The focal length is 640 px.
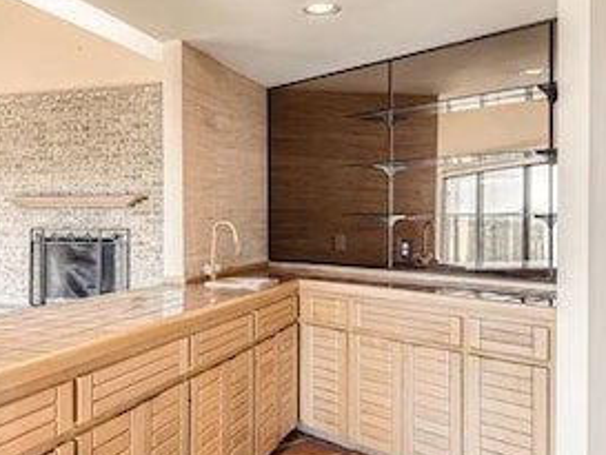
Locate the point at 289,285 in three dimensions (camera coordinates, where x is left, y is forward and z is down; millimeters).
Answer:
(82, 3459, 307)

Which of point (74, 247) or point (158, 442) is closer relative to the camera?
point (158, 442)

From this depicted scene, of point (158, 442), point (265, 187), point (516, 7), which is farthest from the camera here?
point (265, 187)

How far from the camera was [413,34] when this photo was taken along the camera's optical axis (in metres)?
3.39

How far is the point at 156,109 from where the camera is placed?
634 cm

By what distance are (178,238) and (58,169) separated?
379 centimetres

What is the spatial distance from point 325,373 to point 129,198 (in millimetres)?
3524

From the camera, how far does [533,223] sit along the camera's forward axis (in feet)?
10.8

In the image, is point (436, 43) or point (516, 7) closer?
point (516, 7)

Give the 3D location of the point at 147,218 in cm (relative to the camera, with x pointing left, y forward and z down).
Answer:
(158, 636, -10)

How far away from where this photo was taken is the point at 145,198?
20.8 ft

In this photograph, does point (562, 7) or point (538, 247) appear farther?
point (538, 247)

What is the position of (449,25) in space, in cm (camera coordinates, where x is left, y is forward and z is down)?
(-72, 321, -101)

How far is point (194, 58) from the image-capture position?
3.61 meters

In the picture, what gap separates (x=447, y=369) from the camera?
117 inches

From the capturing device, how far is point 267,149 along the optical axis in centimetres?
461

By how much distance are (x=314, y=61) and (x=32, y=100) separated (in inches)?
166

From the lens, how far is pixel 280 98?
4556 millimetres

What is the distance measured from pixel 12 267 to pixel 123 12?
4.86 meters

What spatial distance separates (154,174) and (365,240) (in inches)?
115

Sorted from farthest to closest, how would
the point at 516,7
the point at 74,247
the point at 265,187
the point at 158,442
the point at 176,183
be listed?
the point at 74,247 > the point at 265,187 > the point at 176,183 > the point at 516,7 > the point at 158,442

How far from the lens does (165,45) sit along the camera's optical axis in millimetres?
3537

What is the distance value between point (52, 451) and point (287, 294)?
1.87 metres
